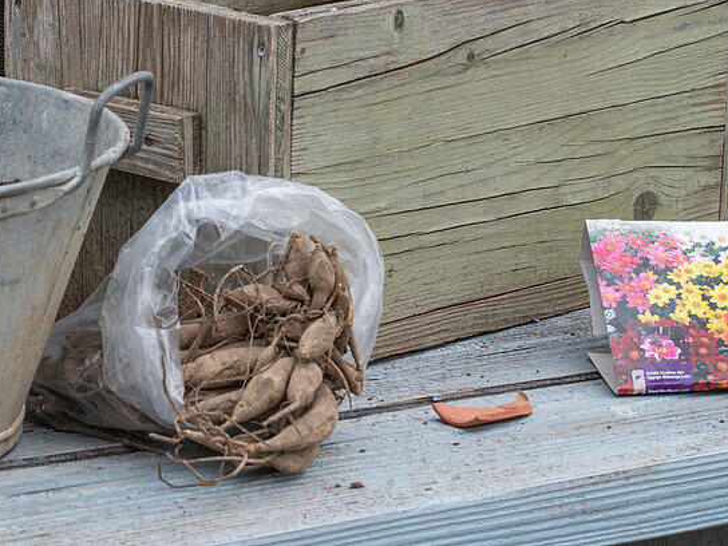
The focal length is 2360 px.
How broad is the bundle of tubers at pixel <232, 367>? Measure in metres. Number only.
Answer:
0.11
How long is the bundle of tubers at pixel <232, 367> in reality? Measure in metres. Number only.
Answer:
0.17
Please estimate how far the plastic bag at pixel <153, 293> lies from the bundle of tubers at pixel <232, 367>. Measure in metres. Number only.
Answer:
0.06
